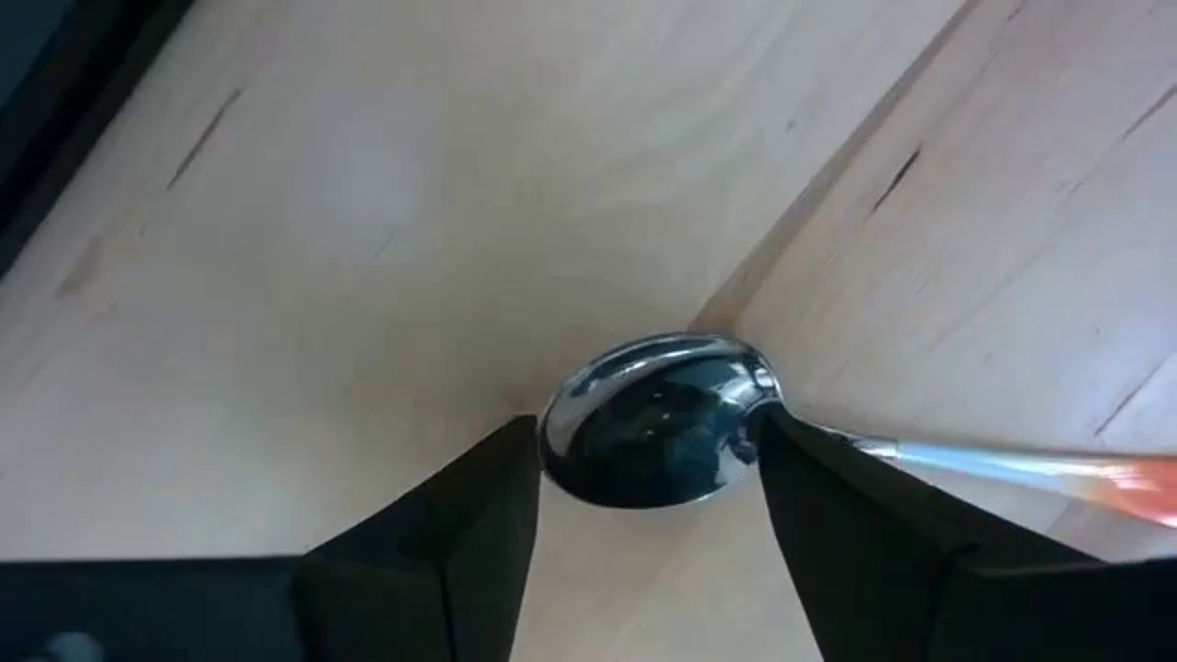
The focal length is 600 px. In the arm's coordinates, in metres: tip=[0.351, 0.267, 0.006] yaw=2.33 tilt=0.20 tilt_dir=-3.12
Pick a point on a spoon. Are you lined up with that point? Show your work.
Spoon: pixel (648, 444)
Spot straight below the gripper: (648, 441)
Gap right in the picture ≈ -0.001 m
Gap up in the picture ≈ 0.003 m
Picture right, in the arm's axes = (cos(yaw), sin(yaw)) = (cos(2.33), sin(2.33)) = (-0.688, 0.725)
Picture up, in the arm's axes = (-sin(yaw), cos(yaw)) = (-0.725, -0.688)
Move = gap right × picture right + gap up × picture up = -0.001 × (-0.688, 0.725) + 0.003 × (-0.725, -0.688) = (-0.001, -0.003) m
Goal = tip + move = (0.351, 0.267) + (-0.001, -0.003) = (0.350, 0.264) m
Distance to move = √((-0.001)² + (-0.003)²) = 0.003 m
Lined up (within 0.02 m)? 0.003 < 0.02, so yes
